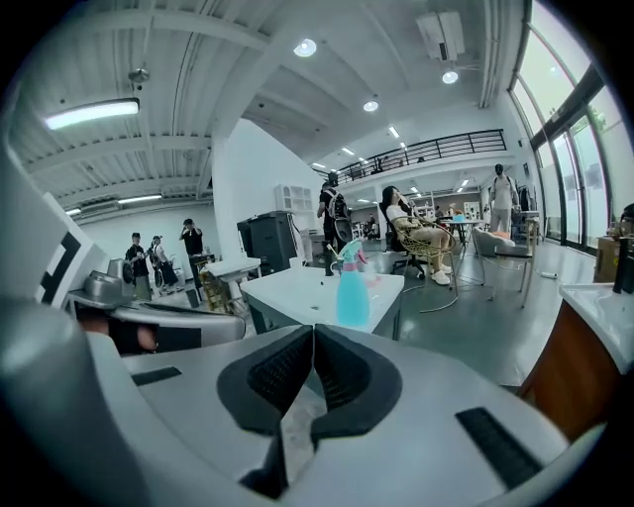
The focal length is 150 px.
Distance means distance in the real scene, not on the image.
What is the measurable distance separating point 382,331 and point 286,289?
0.42 meters

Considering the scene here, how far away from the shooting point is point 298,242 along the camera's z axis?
2.25 meters

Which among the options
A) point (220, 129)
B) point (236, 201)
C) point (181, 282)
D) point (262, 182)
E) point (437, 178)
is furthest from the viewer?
point (437, 178)

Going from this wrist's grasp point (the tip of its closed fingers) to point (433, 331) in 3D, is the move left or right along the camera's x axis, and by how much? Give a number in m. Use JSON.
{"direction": "right", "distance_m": 0.769}

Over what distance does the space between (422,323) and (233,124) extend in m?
2.98

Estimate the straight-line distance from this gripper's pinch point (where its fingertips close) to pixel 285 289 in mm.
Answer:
562

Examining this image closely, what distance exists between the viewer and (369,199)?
6060 millimetres

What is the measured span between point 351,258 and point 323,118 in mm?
7223

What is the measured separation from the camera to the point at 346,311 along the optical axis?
32.9 cm

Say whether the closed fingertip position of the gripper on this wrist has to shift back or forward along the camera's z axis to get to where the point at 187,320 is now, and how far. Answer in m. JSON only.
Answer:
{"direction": "back", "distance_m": 0.028}

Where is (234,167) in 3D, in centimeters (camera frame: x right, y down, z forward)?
(-154.7, -158.1, 243.1)

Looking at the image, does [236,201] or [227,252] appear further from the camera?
[236,201]

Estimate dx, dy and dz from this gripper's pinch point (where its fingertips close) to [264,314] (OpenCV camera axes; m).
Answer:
(-0.219, 0.225, 0.500)

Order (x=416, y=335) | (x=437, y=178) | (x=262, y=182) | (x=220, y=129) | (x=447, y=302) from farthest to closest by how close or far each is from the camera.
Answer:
(x=437, y=178) → (x=262, y=182) → (x=220, y=129) → (x=447, y=302) → (x=416, y=335)

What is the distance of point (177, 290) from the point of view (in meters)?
3.01

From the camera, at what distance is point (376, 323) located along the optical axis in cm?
33.9

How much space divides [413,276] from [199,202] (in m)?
5.62

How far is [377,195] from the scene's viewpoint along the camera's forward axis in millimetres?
5456

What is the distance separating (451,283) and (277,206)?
331.7 cm

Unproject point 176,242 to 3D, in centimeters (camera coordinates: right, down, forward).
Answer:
(-410.0, -25.8, 348.4)

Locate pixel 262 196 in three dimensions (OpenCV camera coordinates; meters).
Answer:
(-1.126, -1.142, 2.945)

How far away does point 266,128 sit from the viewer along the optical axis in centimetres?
498.7

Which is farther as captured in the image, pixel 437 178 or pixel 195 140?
pixel 437 178

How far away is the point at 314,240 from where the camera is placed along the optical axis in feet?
12.09

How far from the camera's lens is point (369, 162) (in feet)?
17.89

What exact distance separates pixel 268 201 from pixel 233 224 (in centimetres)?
133.0

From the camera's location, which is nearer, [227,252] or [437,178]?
[227,252]
